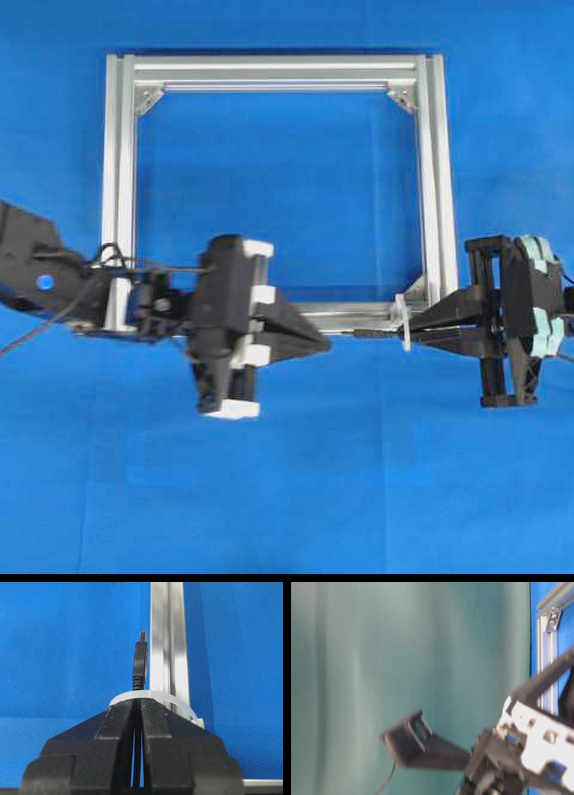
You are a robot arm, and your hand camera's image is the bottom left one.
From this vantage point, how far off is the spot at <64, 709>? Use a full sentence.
In camera coordinates, the spot at <64, 709> has a depth of 9.6 inches.
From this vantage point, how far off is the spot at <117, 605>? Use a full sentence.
In camera coordinates, the spot at <117, 605> has a depth of 11.9 inches.
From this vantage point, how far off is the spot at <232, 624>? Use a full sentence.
In camera coordinates, the spot at <232, 624> has a depth of 11.1 inches.
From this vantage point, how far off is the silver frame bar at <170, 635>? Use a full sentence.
In camera coordinates, the silver frame bar at <170, 635> has a depth of 10.0 inches.
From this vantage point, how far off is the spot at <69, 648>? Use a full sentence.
In camera coordinates, the spot at <69, 648> has a depth of 10.9 inches.
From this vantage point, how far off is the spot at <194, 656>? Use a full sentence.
In camera coordinates, the spot at <194, 656> has a depth of 10.5 inches.
